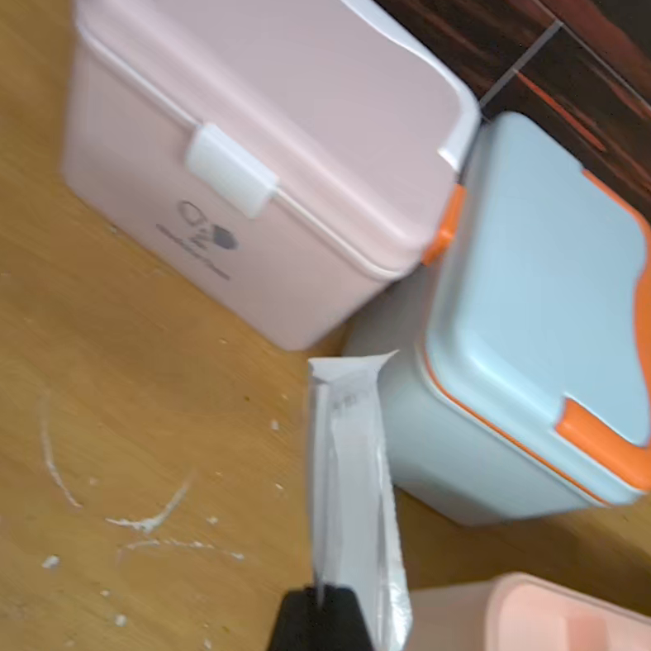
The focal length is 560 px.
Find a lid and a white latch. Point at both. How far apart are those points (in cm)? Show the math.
Lid: pixel (544, 332), depth ≈ 30.0 cm
White latch: pixel (219, 160), depth ≈ 28.1 cm
Offset across the image ≈ 19.1 cm
Depth offset = 30.0 − 28.1 = 1.9 cm
Straight-line distance = √(offset across the image² + depth offset²) = √(19.1² + 1.9²) = 19.2 cm
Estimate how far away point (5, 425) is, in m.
0.303
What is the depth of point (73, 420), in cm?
32.0
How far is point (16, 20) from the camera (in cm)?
41.2
